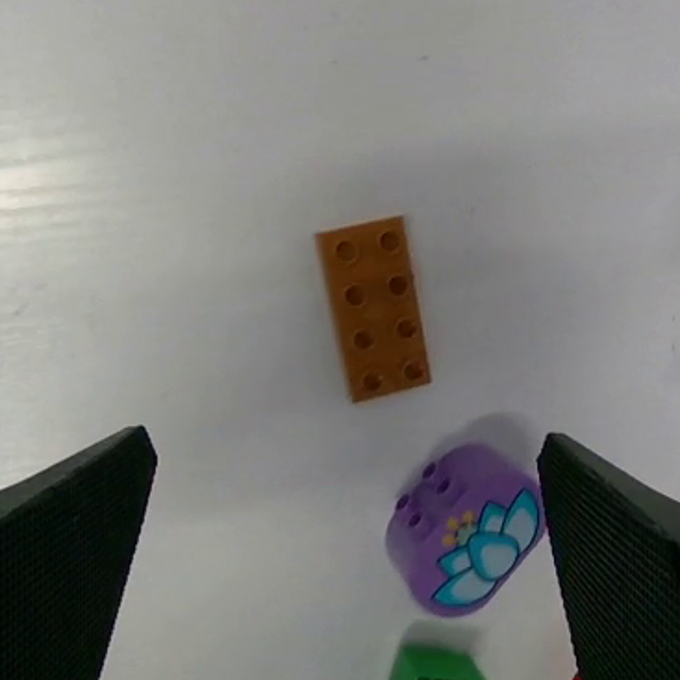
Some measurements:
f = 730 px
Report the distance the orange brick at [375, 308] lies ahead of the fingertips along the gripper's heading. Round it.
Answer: 4 inches
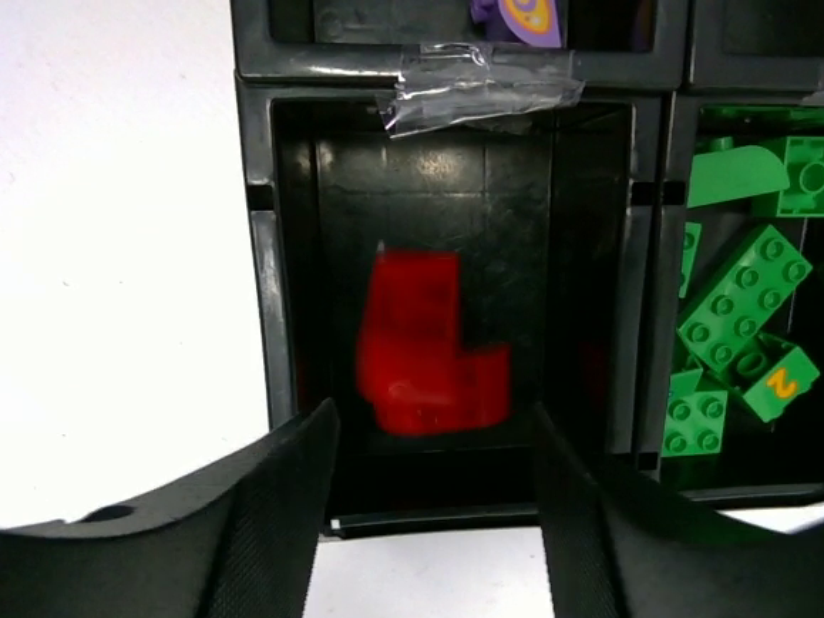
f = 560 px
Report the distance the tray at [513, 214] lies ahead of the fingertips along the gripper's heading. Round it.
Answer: 5 inches
